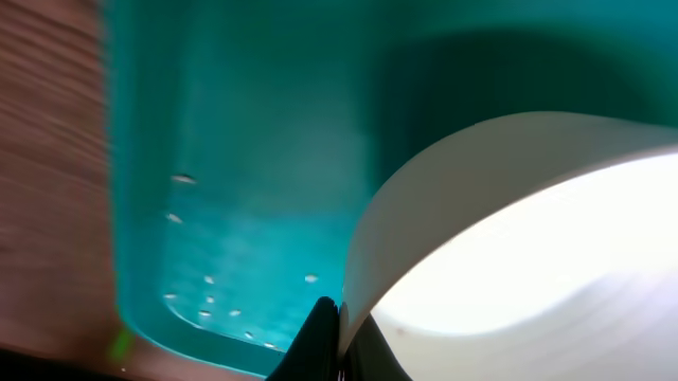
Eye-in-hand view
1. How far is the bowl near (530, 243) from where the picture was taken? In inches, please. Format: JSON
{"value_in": 4}
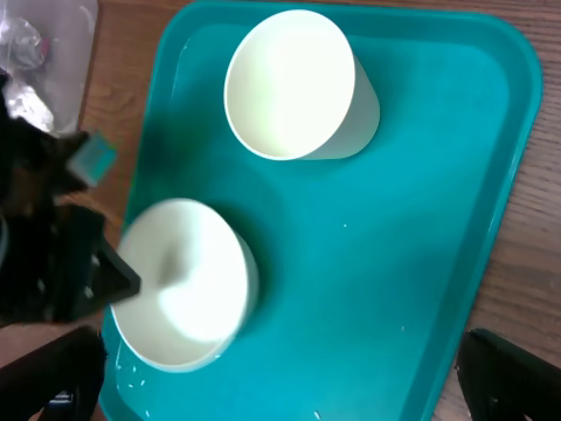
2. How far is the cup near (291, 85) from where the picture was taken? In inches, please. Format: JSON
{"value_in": 8}
